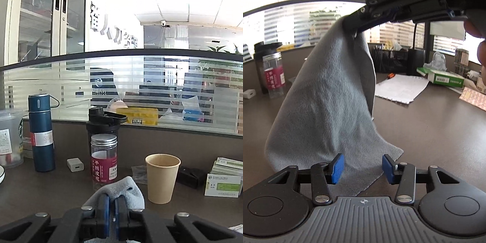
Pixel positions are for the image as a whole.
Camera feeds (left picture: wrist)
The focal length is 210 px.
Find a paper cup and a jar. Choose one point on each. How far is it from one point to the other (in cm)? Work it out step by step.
Paper cup: pixel (162, 178), depth ≈ 42.3 cm
Jar: pixel (103, 161), depth ≈ 47.7 cm
Gap in the image plane ≈ 12.7 cm
Depth gap = 47.7 - 42.3 = 5.4 cm
Total distance = sqrt(gap in the image plane^2 + depth gap^2) = sqrt(12.7^2 + 5.4^2) = 13.8 cm
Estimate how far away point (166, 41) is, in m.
4.415
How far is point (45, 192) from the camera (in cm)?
49.8
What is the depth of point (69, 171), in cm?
62.6
